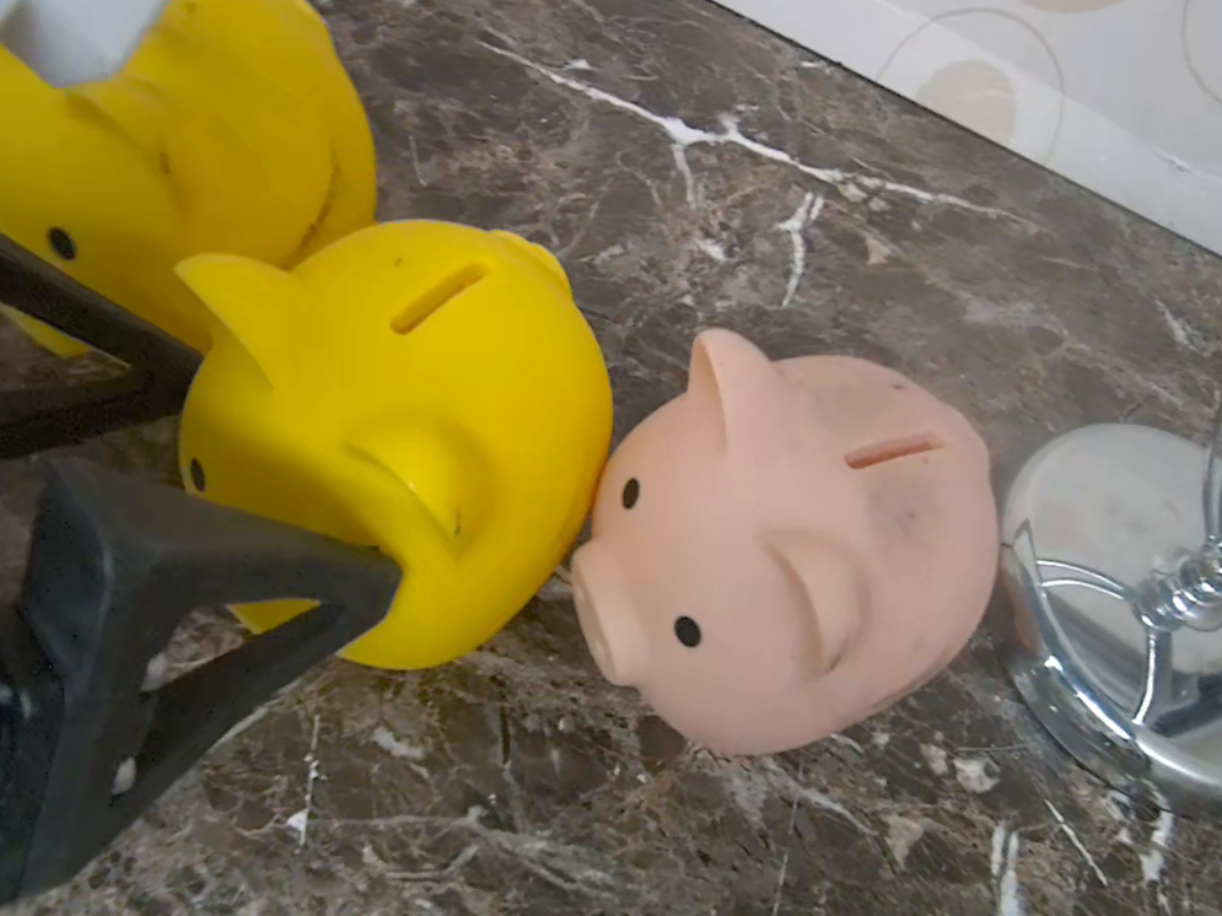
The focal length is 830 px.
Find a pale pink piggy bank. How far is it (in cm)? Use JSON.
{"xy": [789, 556], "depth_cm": 18.9}
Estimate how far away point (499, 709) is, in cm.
26.0
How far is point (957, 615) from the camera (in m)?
0.22
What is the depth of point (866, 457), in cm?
20.8
